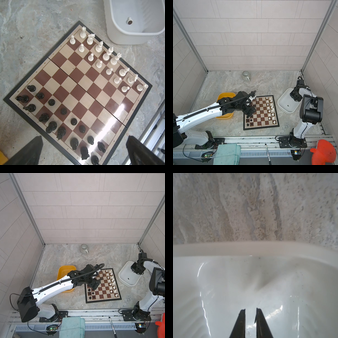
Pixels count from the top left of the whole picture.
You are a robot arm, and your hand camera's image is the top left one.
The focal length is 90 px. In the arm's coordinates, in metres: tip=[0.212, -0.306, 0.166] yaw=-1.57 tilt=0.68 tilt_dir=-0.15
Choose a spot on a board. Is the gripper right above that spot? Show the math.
Board: pixel (74, 88)
Where the gripper would land: (77, 122)
Error right in the image ≈ -0.007 m
Error up in the image ≈ 0.079 m
Image right, in the arm's axes = (cos(yaw), sin(yaw)) = (cos(-1.57), sin(-1.57)) = (0.001, -1.000)
Image up, in the arm's axes = (-sin(yaw), cos(yaw)) = (1.000, 0.001)
Move = error right × image right + error up × image up = -0.007 × (0.001, -1.000) + 0.079 × (1.000, 0.001) = (0.079, 0.007) m
New position = tip + move = (0.212, -0.306) + (0.079, 0.007) = (0.291, -0.299) m
Length of the move = √(0.079² + 0.007²) = 0.079 m
Lined up (within 0.02 m)? 0.079 ≥ 0.02, so no
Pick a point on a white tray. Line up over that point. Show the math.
White tray: pixel (126, 38)
Where the gripper would land: (77, 122)
Error right in the image ≈ 0.133 m
Error up in the image ≈ 0.209 m
Image right, in the arm's axes = (cos(yaw), sin(yaw)) = (cos(-1.57), sin(-1.57)) = (0.001, -1.000)
Image up, in the arm's axes = (-sin(yaw), cos(yaw)) = (1.000, 0.001)
Move = error right × image right + error up × image up = 0.133 × (0.001, -1.000) + 0.209 × (1.000, 0.001) = (0.209, -0.133) m
New position = tip + move = (0.212, -0.306) + (0.209, -0.133) = (0.421, -0.439) m
Length of the move = √(0.209² + (-0.133)²) = 0.248 m
Lined up already (within 0.02 m)? 0.248 ≥ 0.02, so no
